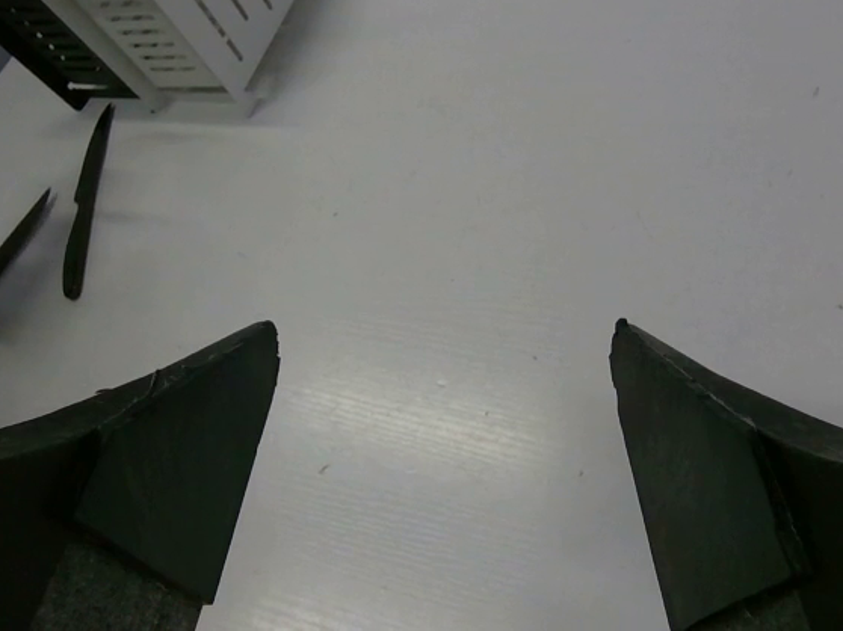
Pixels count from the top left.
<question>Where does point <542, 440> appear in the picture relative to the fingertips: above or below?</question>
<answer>Below.</answer>
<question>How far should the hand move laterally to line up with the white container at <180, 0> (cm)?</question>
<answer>20.2 centimetres left.</answer>
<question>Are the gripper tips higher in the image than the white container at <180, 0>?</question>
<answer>No.</answer>
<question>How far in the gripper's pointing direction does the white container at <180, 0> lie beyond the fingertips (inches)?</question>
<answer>Roughly 13.3 inches.</answer>
